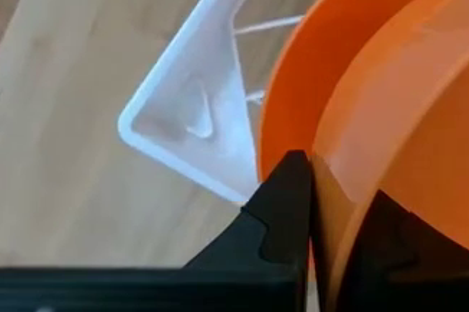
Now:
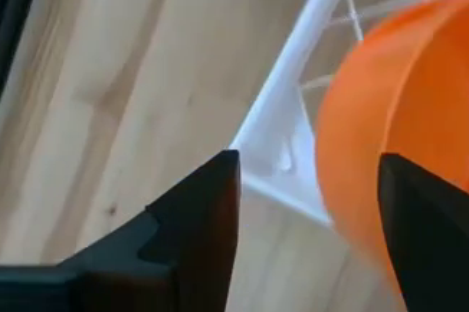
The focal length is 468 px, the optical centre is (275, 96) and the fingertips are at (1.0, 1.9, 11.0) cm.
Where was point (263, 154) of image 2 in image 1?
[174, 112]
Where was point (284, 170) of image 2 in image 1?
[200, 136]
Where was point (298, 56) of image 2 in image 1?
out of view
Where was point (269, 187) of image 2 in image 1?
[174, 158]
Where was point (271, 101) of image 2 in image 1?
[191, 45]
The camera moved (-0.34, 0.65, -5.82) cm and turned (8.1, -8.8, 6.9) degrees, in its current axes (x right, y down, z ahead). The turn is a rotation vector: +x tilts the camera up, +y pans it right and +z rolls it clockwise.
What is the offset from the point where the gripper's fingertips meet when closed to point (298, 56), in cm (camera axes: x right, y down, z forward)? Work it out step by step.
Same point in image 1: out of view, so can't triangulate
Depth by eye ≈ 22.1 cm
Right of the camera = (x - centre x) × depth / focal length = (298 - 275) × 22.1 / 468 = 1.1 cm
Down from the camera = (y - centre y) × depth / focal length = (56 - 96) × 22.1 / 468 = -1.9 cm
From the fingertips = (right, down, depth) - fingertips = (1.1, -1.9, 22.1) - (1.0, 1.9, 11.0) = (0.1, -3.8, 11.1) cm
If I closed now, would that point be between the fingertips? no
